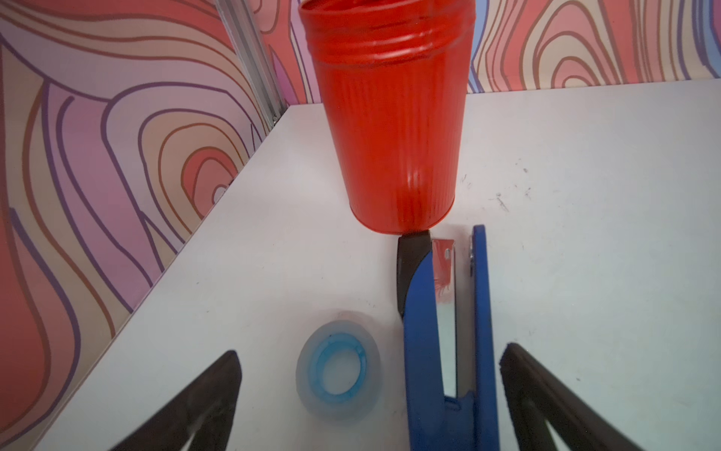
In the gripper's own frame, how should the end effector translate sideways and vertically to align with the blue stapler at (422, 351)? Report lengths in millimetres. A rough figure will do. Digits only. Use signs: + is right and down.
34, 35
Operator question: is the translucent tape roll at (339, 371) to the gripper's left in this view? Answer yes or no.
Yes
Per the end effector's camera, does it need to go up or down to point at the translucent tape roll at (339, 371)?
down
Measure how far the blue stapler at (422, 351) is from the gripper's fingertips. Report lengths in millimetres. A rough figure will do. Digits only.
59
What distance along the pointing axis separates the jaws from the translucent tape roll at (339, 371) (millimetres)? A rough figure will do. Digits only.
40
